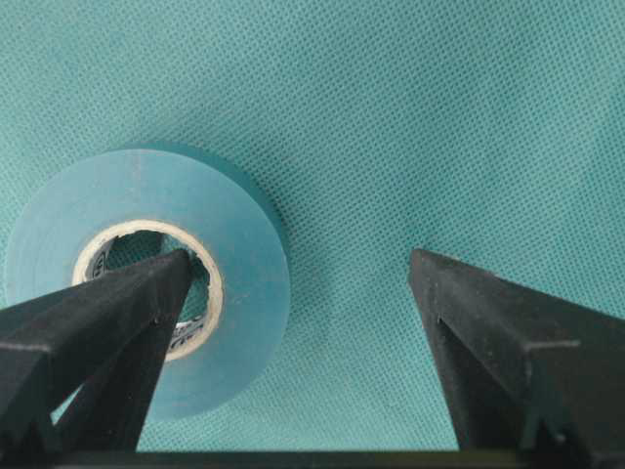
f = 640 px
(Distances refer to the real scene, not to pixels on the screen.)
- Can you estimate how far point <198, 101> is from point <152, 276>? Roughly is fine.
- 5 cm.
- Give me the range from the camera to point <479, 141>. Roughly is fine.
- 16 cm.
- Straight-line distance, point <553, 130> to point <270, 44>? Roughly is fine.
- 7 cm.
